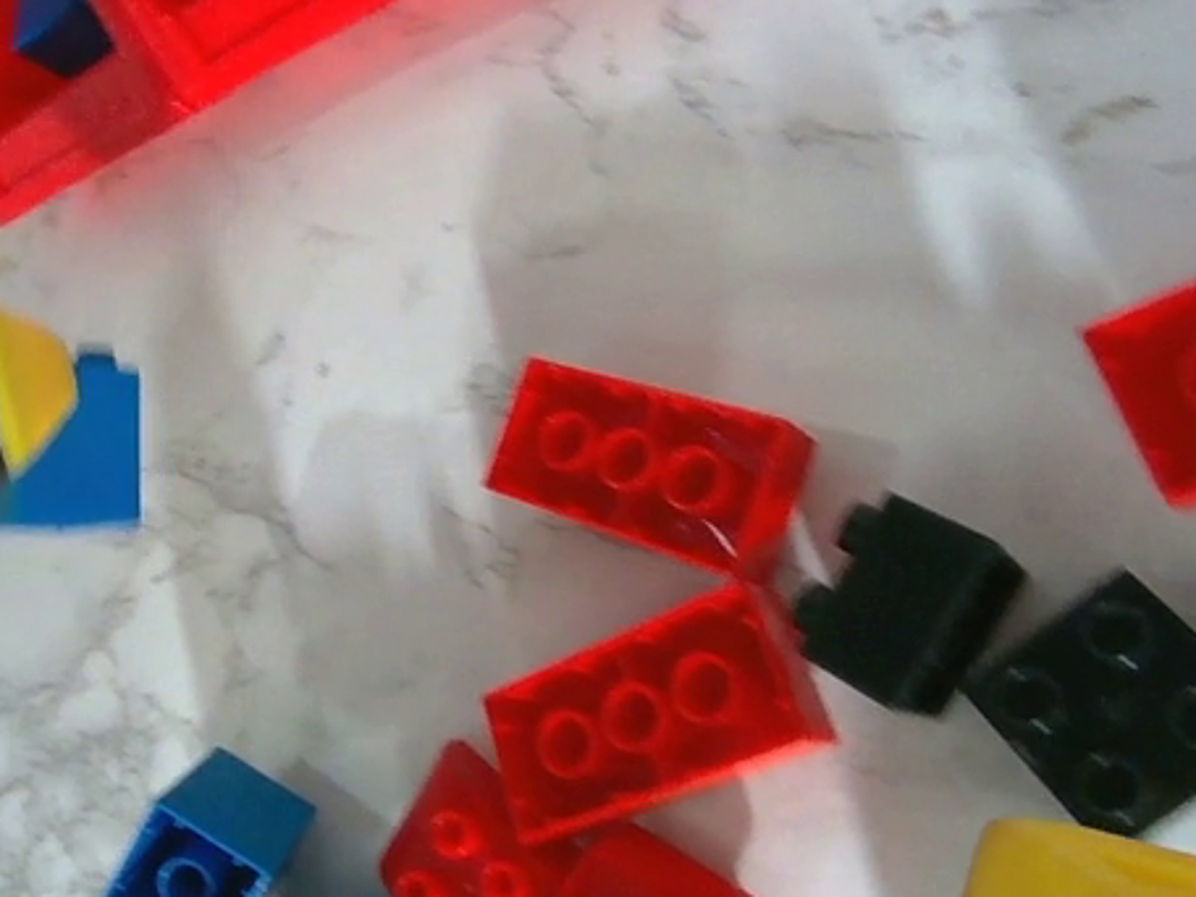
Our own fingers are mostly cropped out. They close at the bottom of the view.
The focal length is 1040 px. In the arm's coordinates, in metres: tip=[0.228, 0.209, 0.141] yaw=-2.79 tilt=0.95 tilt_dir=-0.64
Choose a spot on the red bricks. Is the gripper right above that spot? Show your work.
Red bricks: pixel (651, 462)
Where the gripper would land: (883, 839)
Error right in the image ≈ -0.030 m
Error up in the image ≈ 0.073 m
Image right, in the arm's axes = (cos(yaw), sin(yaw)) = (cos(-2.79), sin(-2.79)) = (-0.939, -0.344)
Image up, in the arm's axes = (-sin(yaw), cos(yaw)) = (0.344, -0.939)
Move = error right × image right + error up × image up = -0.030 × (-0.939, -0.344) + 0.073 × (0.344, -0.939) = (0.053, -0.058) m
Target = tip + move = (0.228, 0.209) + (0.053, -0.058) = (0.281, 0.151) m
Length of the move = √(0.053² + (-0.058)²) = 0.079 m
Lined up (within 0.02 m)? 0.079 ≥ 0.02, so no
